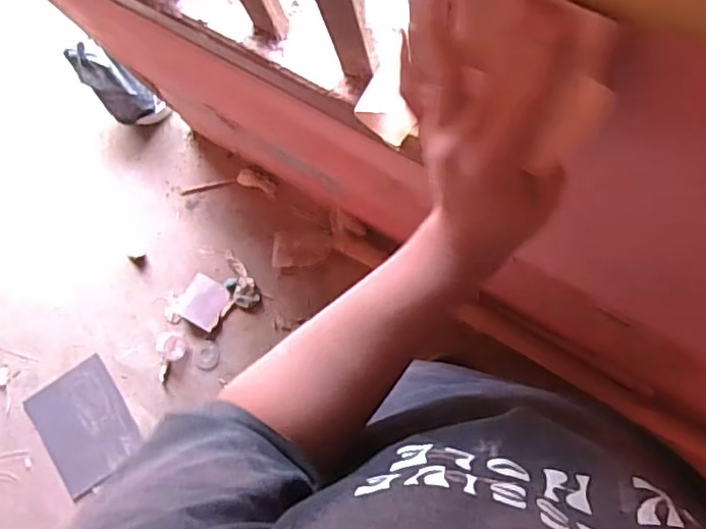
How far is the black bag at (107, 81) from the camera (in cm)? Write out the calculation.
Opposite edges: (65, 49), (149, 123)
Actual span ≈ 27.1 cm
Span in the image = √((149 - 65)² + (123 - 49)²) = 112 px
Focal length ≈ 610 px
Depth = focal length · actual span / span in the image = 610 · 27.1 / 112 = 147.6 cm
